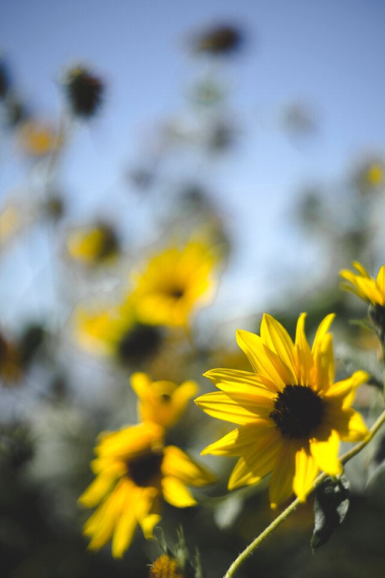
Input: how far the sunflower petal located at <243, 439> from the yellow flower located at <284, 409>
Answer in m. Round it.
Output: 0.02 meters
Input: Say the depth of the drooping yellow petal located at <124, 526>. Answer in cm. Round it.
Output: 35 centimeters
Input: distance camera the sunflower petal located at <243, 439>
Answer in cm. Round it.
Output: 28 centimeters
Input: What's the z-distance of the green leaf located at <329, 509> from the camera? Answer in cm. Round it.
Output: 26 centimeters
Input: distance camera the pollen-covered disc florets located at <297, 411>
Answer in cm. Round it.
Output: 28 centimeters
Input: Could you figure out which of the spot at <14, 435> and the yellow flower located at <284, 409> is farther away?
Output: The spot at <14, 435>
